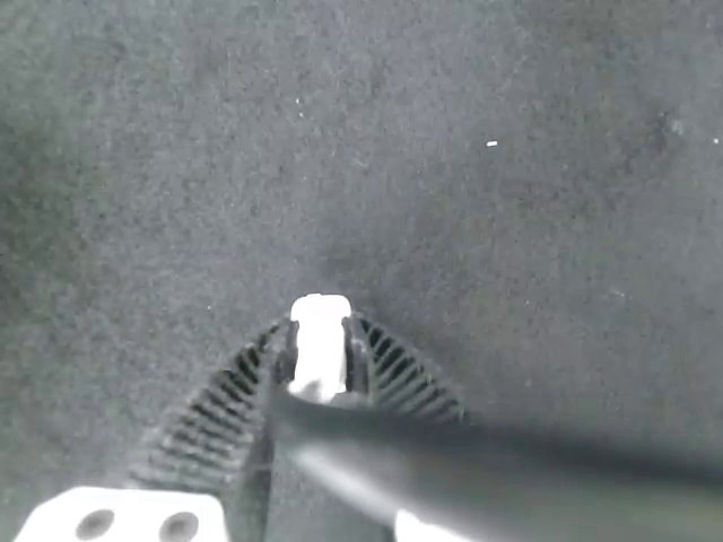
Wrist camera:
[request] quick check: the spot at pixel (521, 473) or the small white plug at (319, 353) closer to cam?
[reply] the spot at pixel (521, 473)
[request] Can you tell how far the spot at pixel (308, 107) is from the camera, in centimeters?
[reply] around 13.5 cm
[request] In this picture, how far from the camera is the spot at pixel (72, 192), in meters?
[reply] around 0.134 m
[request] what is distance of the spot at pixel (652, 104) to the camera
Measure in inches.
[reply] around 5.4 in
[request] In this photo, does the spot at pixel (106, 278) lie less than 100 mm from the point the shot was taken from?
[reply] no
